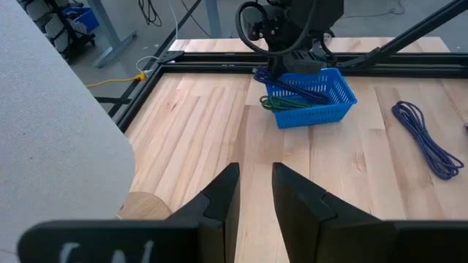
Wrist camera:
Query: The blue basket located at (327, 83) — depth (centimetres)?
Result: 48.7 cm
Query: Sideways move to line up with the blue basket located at (327, 83), please. (in centimetres)
Result: right by 17.7 cm
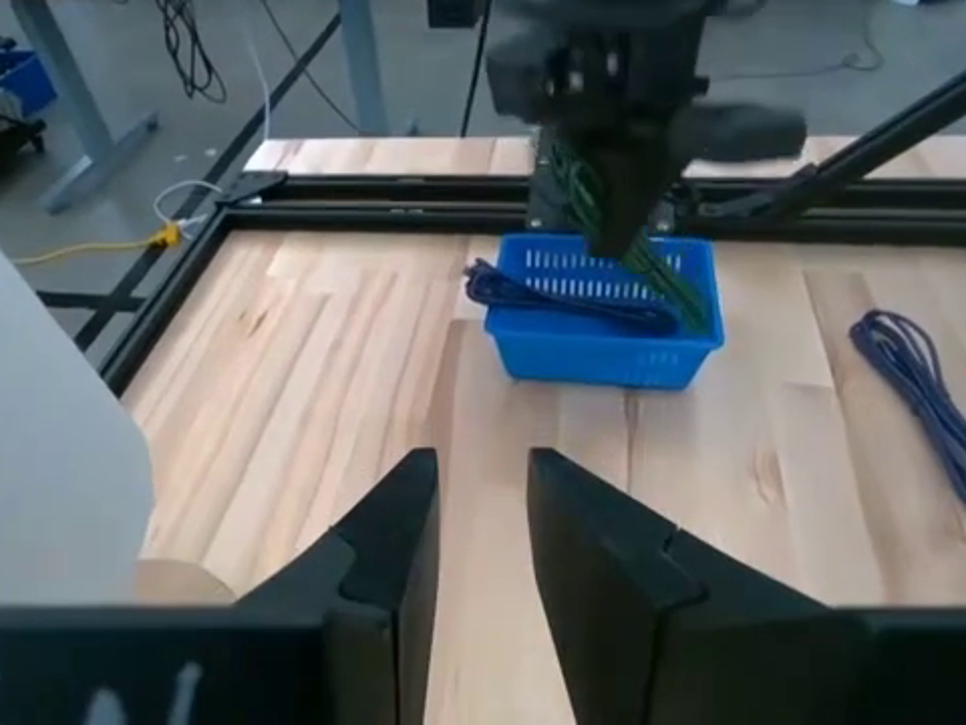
Query: The blue basket located at (558, 345) — depth (centimetres)?
Result: 43.2 cm
Query: Sideways move to line up with the blue basket located at (558, 345), please. (in centimetres)
Result: right by 7.5 cm
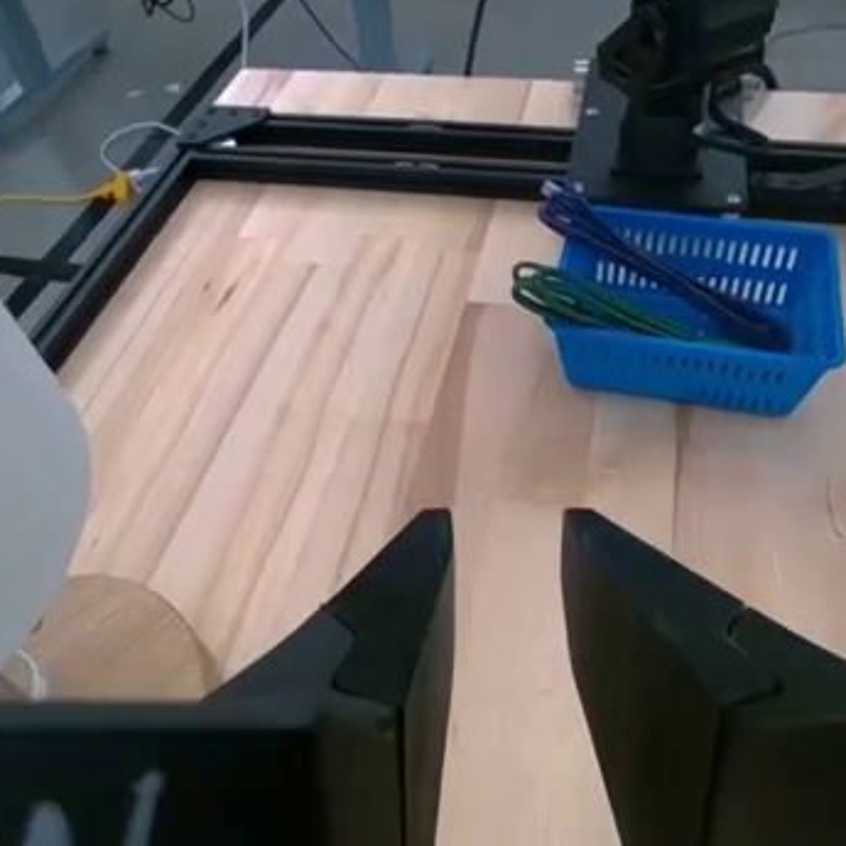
Query: The blue basket located at (768, 261) — depth (centimetres)?
Result: 47.9 cm
Query: Sideways move to line up with the blue basket located at (768, 261), please. (in centimetres)
Result: right by 18.7 cm
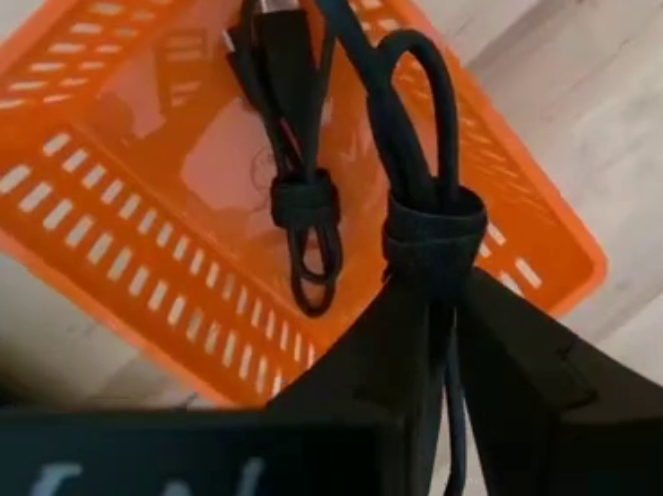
Query: The orange basket located at (94, 153) — depth (centimetres)?
Result: 18.3 cm
Query: Sideways move to line up with the orange basket located at (94, 153), please. (in centimetres)
Result: left by 10.5 cm
